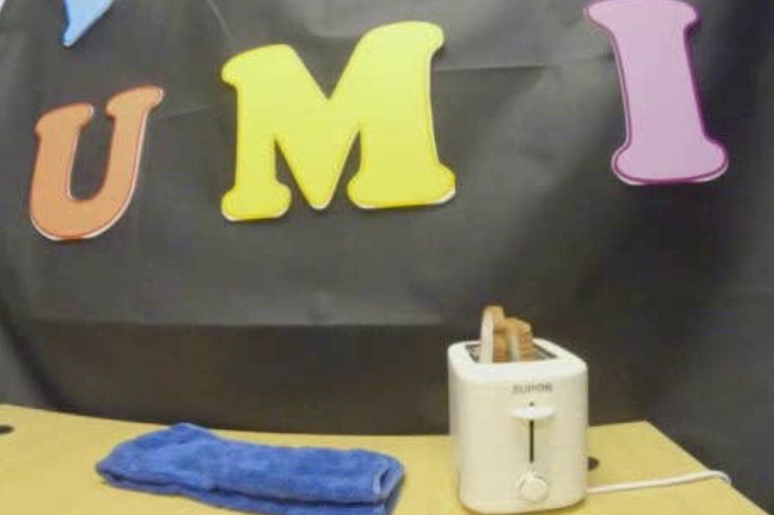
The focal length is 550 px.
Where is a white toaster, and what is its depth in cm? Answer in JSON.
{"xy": [515, 398], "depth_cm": 47.3}
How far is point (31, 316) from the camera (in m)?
0.85
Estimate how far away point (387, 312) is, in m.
0.74
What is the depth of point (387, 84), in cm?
76.1
